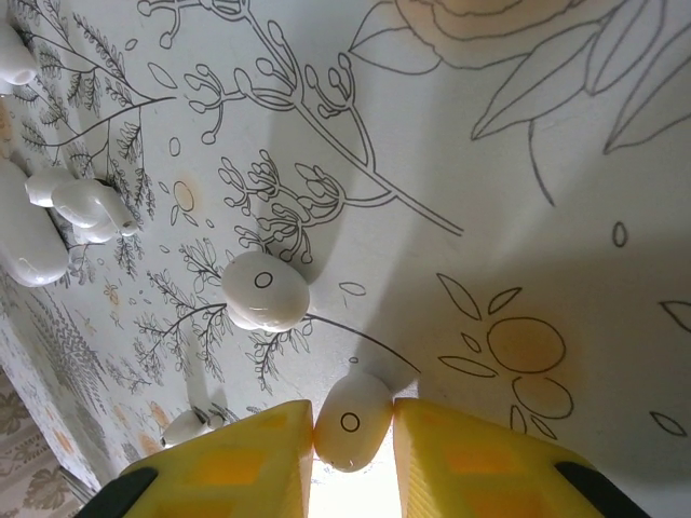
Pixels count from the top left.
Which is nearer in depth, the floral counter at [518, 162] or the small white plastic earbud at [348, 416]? the floral counter
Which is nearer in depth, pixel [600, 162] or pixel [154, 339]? pixel [600, 162]
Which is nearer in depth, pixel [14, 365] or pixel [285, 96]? pixel [285, 96]
